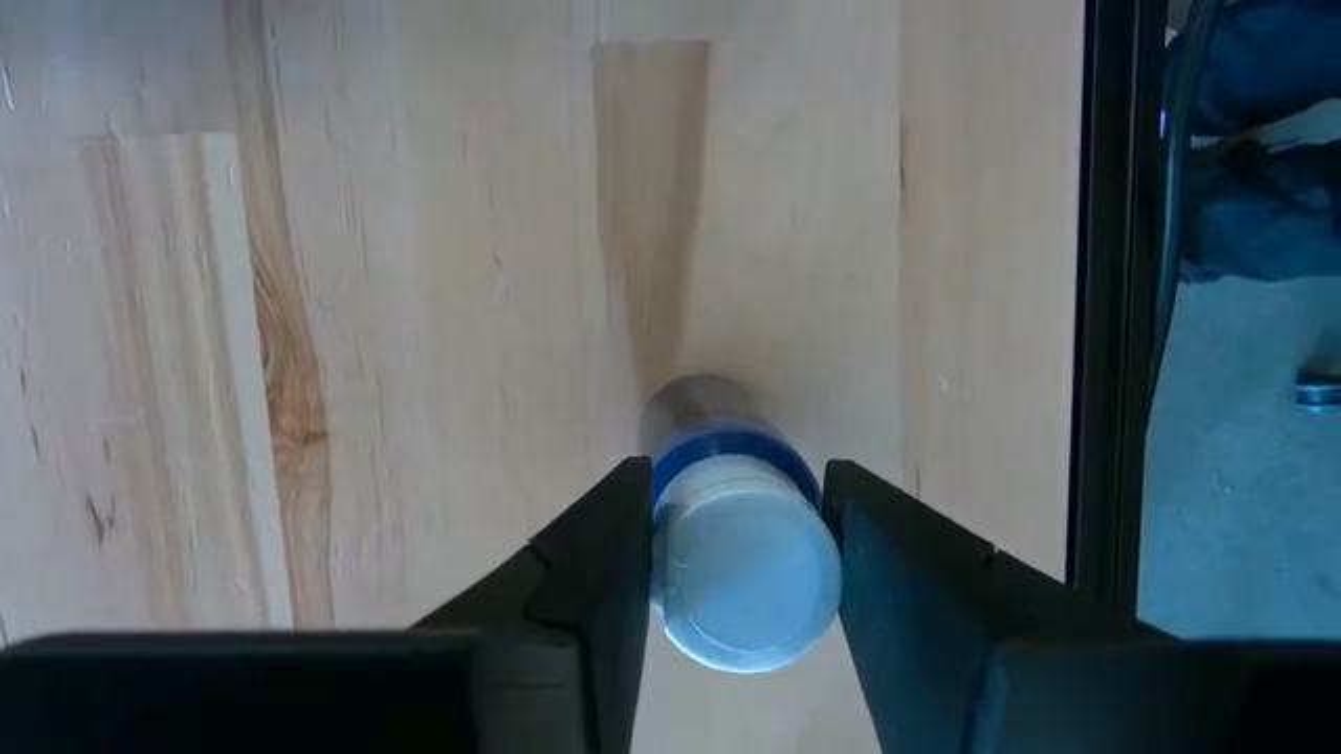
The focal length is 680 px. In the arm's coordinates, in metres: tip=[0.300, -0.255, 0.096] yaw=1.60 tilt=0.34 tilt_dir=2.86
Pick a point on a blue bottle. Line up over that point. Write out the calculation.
Blue bottle: pixel (732, 566)
Where the gripper would land: (737, 500)
Gap right in the image: about -0.004 m
Gap up in the image: about -0.006 m
Image right, in the arm's axes = (cos(yaw), sin(yaw)) = (cos(1.60), sin(1.60)) = (-0.029, 1.000)
Image up, in the arm's axes = (-sin(yaw), cos(yaw)) = (-1.000, -0.029)
Move = gap right * image right + gap up * image up = -0.004 * (-0.029, 1.000) + (-0.006) * (-1.000, -0.029) = (0.006, -0.004) m
Target = tip + move = (0.300, -0.255) + (0.006, -0.004) = (0.306, -0.259) m
Length of the move = sqrt(0.006^2 + (-0.004)^2) = 0.007 m
Lined up before the move (within 0.02 m)? 0.007 < 0.02, so yes
